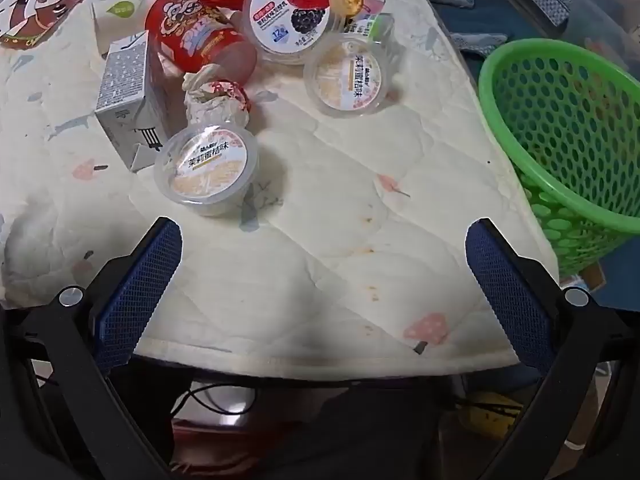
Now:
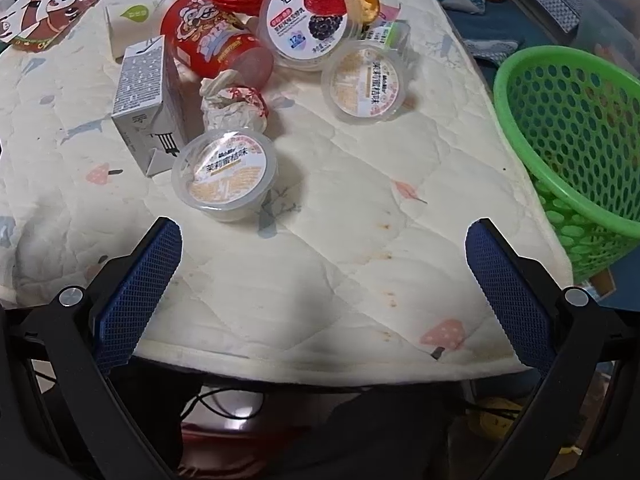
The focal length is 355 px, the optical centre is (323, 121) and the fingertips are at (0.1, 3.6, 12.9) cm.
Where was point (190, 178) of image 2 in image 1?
[172, 172]
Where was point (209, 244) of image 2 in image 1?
[191, 239]
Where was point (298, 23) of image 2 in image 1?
[281, 17]
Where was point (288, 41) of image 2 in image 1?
[271, 35]
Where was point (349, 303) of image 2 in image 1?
[331, 297]
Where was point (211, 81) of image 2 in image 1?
[194, 76]
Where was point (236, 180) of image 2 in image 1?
[217, 174]
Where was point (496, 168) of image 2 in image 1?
[481, 161]
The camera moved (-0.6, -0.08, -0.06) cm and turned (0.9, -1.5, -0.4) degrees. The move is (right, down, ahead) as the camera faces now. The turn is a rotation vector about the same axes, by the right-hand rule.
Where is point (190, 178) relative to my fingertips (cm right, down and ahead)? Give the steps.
Same point in image 1: (172, 172)
Lens distortion: small
With the camera's turn undone = (172, 172) rotated by (-0.9, 1.5, 0.4) degrees = (182, 176)
Parallax in x = 182 - 190 = -8 px, too small to triangulate
Estimated depth ≈ 22.1 cm
Right of the camera ≈ -8.8 cm
Down from the camera ≈ 3.7 cm
From the fingertips = (right, down, depth) - fingertips = (-8.8, 3.7, 22.1) - (0.1, 3.6, 12.9) = (-8.9, 0.1, 9.2) cm
Between the fingers? no
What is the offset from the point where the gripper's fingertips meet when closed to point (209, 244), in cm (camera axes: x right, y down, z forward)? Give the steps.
Same point in image 1: (191, 239)
Lens distortion: too large to triangulate
Estimated depth ≈ 21.3 cm
Right of the camera ≈ -7.5 cm
Down from the camera ≈ 8.0 cm
From the fingertips = (right, down, depth) - fingertips = (-7.5, 8.0, 21.3) - (0.1, 3.6, 12.9) = (-7.6, 4.4, 8.4) cm
Between the fingers? no
